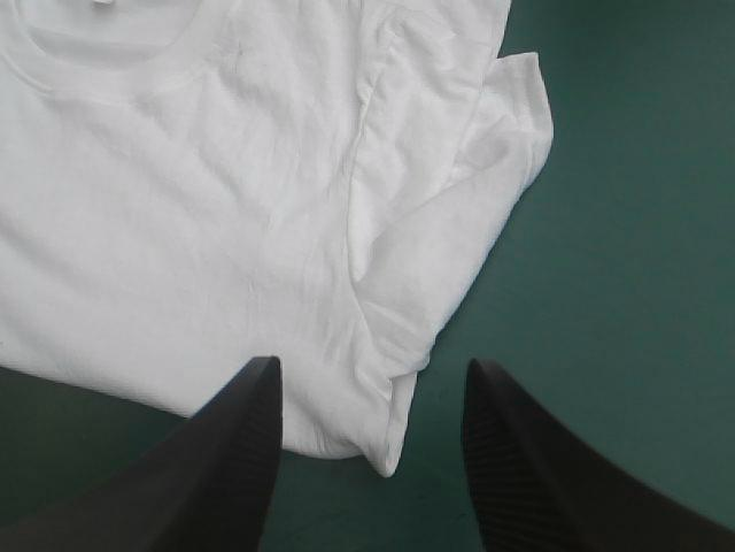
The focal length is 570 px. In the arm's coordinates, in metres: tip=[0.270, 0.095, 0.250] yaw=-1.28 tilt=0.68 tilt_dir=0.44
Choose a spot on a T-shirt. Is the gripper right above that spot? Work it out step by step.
T-shirt: at (229, 206)
Going straight down, the gripper lands at: (406, 417)
Gap right in the image ≈ -0.098 m
Gap up in the image ≈ 0.112 m
Image right, in the arm's axes = (cos(yaw), sin(yaw)) = (cos(-1.28), sin(-1.28)) = (0.287, -0.958)
Image up, in the arm's axes = (-sin(yaw), cos(yaw)) = (0.958, 0.287)
Move = gap right × image right + gap up × image up = -0.098 × (0.287, -0.958) + 0.112 × (0.958, 0.287) = (0.079, 0.126) m
New position = tip + move = (0.270, 0.095) + (0.079, 0.126) = (0.349, 0.221) m
Length of the move = √(0.079² + 0.126²) = 0.149 m
Lined up (within 0.02 m)? 0.149 ≥ 0.02, so no
